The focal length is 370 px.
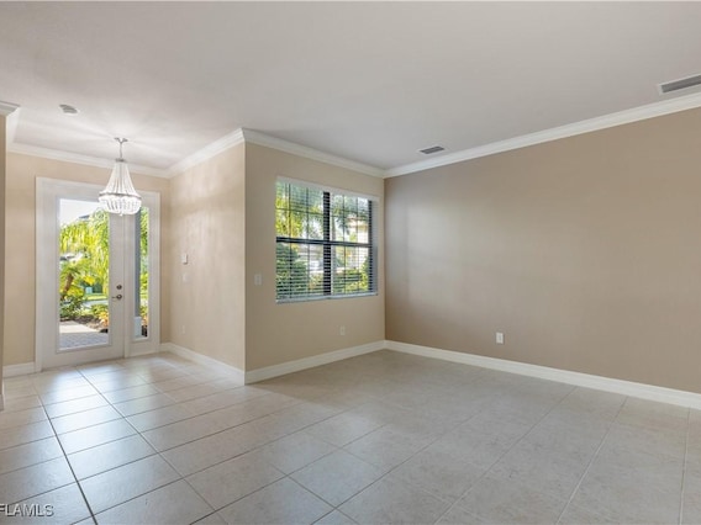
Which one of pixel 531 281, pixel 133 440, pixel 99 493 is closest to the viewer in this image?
pixel 99 493

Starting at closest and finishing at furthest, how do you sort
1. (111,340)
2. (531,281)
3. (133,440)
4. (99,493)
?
1. (99,493)
2. (133,440)
3. (531,281)
4. (111,340)

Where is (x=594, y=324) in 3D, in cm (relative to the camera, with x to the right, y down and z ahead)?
(254, 65, 373)

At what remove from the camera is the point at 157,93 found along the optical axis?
319cm

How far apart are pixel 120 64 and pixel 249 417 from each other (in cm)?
292

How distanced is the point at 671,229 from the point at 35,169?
23.2 feet

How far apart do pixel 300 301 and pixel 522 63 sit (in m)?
3.37

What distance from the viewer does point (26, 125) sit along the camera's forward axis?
3.94 meters

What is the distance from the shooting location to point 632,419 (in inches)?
117

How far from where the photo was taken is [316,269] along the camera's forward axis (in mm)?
4976

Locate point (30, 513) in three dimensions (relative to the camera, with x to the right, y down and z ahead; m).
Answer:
(-1.67, 1.32, 1.98)

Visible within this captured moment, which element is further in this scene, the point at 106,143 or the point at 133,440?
the point at 106,143

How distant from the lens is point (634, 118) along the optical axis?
348cm

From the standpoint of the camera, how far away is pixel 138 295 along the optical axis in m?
5.45

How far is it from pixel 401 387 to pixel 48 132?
476 cm

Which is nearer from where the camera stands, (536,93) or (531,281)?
(536,93)

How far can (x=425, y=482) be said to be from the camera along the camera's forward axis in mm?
2177

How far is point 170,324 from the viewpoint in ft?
18.7

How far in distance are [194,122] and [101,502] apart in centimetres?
331

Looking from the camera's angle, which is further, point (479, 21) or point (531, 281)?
point (531, 281)

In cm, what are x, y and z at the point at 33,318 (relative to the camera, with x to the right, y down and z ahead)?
(-390, 69, 466)

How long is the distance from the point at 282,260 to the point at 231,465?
254 centimetres

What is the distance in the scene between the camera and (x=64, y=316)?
490cm
